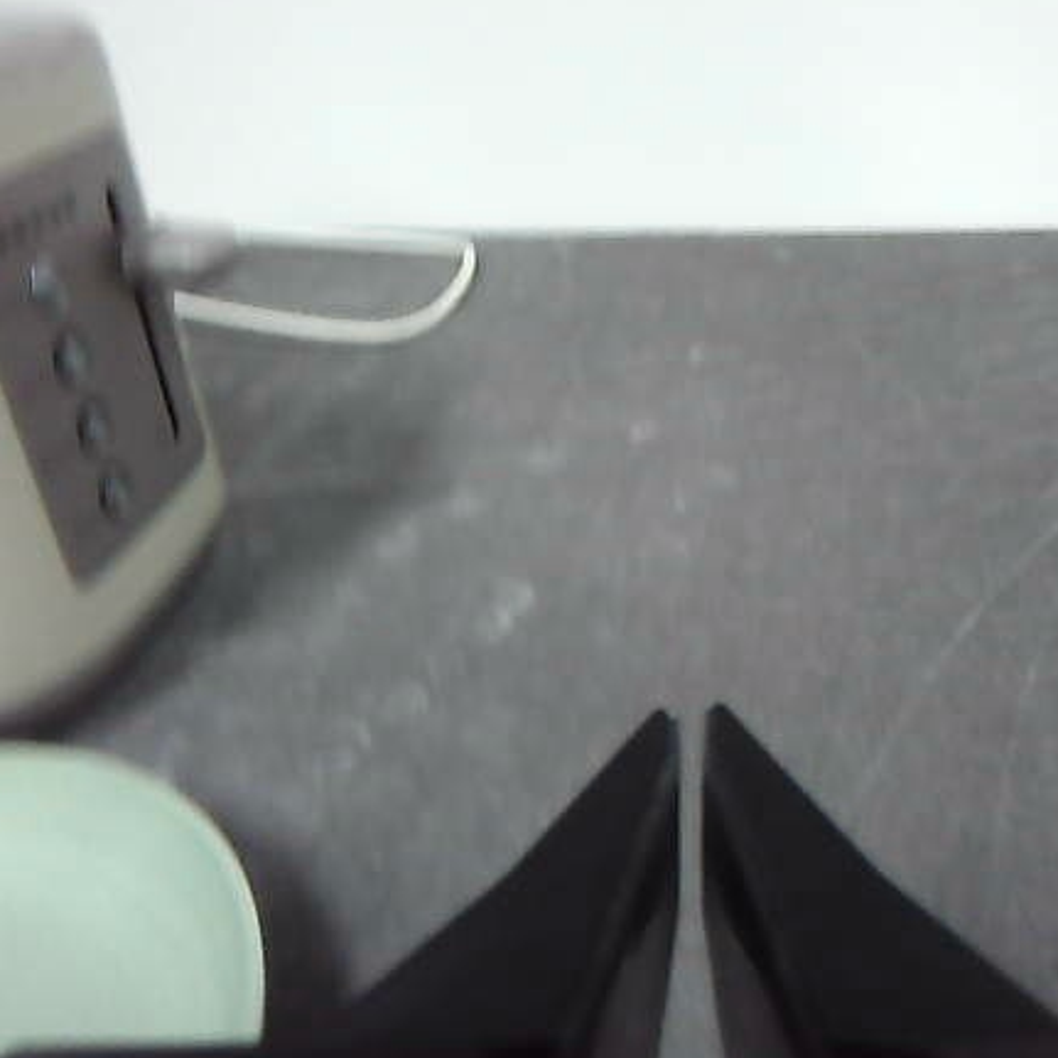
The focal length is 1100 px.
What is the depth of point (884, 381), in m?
0.52
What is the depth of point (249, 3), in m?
0.68
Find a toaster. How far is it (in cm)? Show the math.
Pixel: (52, 465)
Opposite edges: (51, 15), (51, 705)
Span in the image = 705 − 15 = 690 px
Actual span ≈ 19.5 cm
Distance from the camera = focal length × actual span ÷ span in the image = 1100 × 19.5 ÷ 690 = 31.1 cm
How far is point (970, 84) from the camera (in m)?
0.67
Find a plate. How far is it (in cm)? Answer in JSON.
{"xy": [67, 907], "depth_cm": 27.1}
